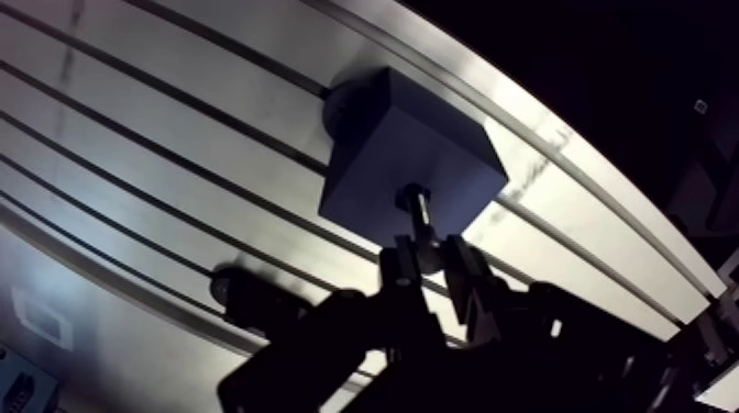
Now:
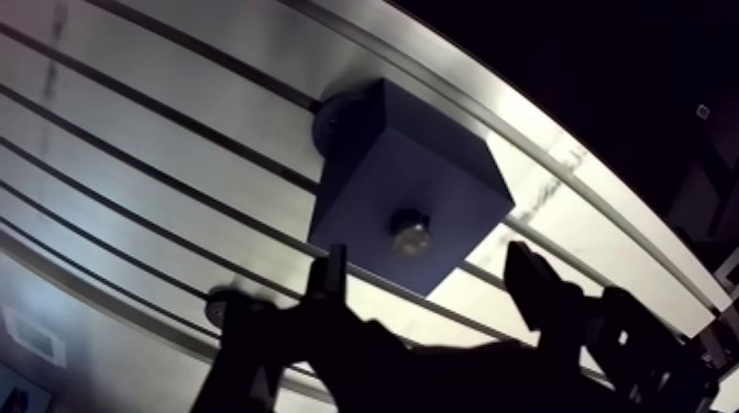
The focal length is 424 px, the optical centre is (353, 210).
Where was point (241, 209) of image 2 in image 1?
[245, 186]
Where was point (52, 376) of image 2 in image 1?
[58, 360]
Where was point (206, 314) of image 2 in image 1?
[210, 292]
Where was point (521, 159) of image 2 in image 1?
[512, 140]
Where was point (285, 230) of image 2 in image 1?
[291, 208]
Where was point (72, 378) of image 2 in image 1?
[78, 361]
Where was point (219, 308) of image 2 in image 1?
[223, 285]
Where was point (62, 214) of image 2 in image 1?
[74, 195]
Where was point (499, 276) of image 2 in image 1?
[493, 254]
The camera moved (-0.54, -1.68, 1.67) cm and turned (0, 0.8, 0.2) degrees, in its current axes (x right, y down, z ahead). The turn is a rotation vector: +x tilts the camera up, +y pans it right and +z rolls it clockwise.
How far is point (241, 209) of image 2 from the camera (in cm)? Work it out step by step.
Match in image 1: (245, 186)
Lens distortion: small
Corrected for the turn = (245, 186) rotated by (0, -0.8, -0.2) degrees = (239, 186)
Shift in y = 186 - 209 = -23 px
Pixels from centre = 186 - 210 = -24 px
Depth = (focal length * move down - pixels from centre * move ahead) / shift = (424 * (-1.68) - (-24) * 1.67) / (-23) = (-712.32 - (-40.08)) / (-23) = -672.24 / (-23) = 29.2 cm
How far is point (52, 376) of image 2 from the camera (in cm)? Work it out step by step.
Match in image 1: (58, 360)
Lens distortion: too large to triangulate
Estimated depth ~ 46.3 cm
